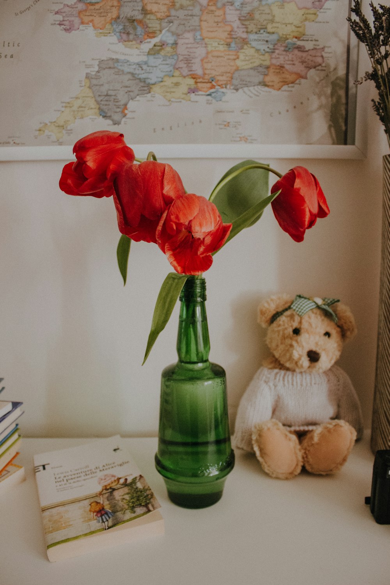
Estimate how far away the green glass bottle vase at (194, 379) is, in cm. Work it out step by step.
Endpoints: (194, 276), (194, 508)
True size ≈ 37.9 cm
Size in pixels = 508 - 276 = 232 px
Focal length ≈ 410 px
Depth = focal length * true size / size in pixels = 410 * 37.9 / 232 = 67.0 cm
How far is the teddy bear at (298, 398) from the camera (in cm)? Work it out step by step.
Endpoints: (298, 295), (298, 474)
True size ≈ 36.4 cm
Size in pixels = 474 - 295 = 179 px
Depth = focal length * true size / size in pixels = 410 * 36.4 / 179 = 83.4 cm
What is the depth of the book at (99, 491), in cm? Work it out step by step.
Endpoints: (44, 533), (160, 506)
True size ≈ 19.5 cm
Size in pixels = sqrt((160 - 44)^2 + (533 - 506)^2) = 119 px
Depth = focal length * true size / size in pixels = 410 * 19.5 / 119 = 67.2 cm
